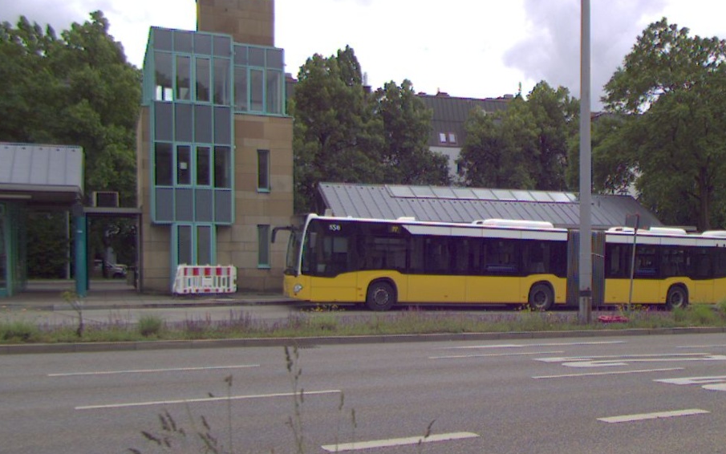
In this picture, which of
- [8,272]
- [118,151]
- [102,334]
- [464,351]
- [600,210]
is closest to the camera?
[464,351]

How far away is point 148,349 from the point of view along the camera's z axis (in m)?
14.4

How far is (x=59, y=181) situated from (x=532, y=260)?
1516cm

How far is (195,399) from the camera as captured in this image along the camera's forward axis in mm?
9028

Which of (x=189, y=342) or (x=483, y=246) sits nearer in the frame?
(x=189, y=342)

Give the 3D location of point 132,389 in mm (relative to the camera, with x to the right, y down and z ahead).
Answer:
(-2800, 1938, 10135)

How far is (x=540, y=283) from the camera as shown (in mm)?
27302

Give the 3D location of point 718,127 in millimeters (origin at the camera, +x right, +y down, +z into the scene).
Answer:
(18749, -5077, 40034)

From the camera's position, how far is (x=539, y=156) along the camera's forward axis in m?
62.0

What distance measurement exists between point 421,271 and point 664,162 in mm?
19693

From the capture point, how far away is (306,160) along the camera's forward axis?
189 ft

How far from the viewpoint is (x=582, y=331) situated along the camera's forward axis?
18.8m

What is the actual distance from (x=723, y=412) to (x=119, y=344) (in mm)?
10925

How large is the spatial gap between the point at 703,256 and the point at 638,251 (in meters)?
2.83

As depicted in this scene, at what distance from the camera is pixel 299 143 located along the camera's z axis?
163 feet

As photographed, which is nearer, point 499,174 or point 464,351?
point 464,351

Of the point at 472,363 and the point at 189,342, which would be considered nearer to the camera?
the point at 472,363

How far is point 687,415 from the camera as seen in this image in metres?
7.63

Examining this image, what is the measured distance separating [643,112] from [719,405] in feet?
99.4

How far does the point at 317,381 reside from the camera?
1076cm

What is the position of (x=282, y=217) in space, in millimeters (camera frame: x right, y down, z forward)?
(-2875, -285, 29967)

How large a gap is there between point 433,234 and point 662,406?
20.6 m

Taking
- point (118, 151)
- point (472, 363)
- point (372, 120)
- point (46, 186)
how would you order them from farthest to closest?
1. point (372, 120)
2. point (118, 151)
3. point (46, 186)
4. point (472, 363)
